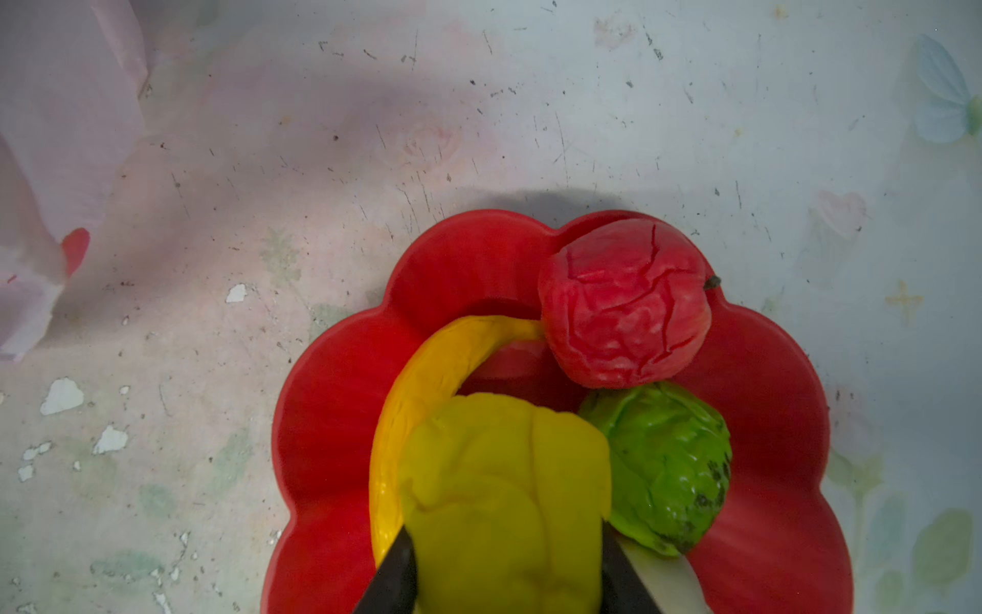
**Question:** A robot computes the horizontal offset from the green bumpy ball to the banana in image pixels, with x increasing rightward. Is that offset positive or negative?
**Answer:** Negative

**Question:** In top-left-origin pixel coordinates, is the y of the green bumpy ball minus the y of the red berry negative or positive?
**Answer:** Positive

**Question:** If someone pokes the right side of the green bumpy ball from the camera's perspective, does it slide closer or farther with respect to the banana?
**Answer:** Closer

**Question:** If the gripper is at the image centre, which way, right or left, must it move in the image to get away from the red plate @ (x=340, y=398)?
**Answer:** Right

